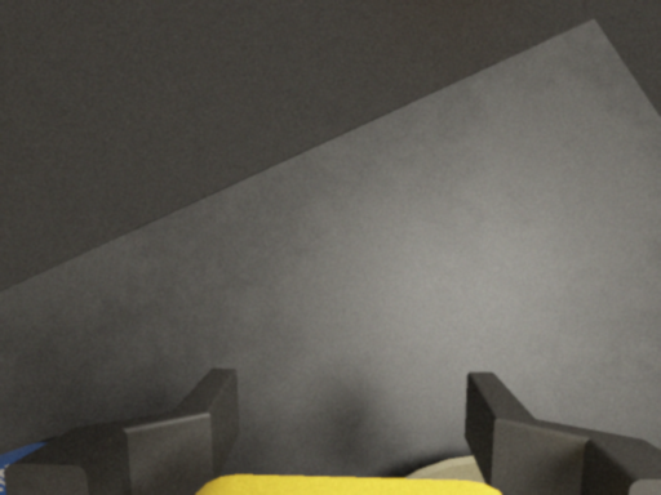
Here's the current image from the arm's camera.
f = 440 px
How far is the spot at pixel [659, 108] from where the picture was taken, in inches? 38.6 inches
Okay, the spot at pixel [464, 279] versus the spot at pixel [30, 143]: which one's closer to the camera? the spot at pixel [464, 279]
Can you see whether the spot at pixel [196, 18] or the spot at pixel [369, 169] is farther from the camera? the spot at pixel [196, 18]
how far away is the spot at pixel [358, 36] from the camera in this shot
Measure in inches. 41.0 inches
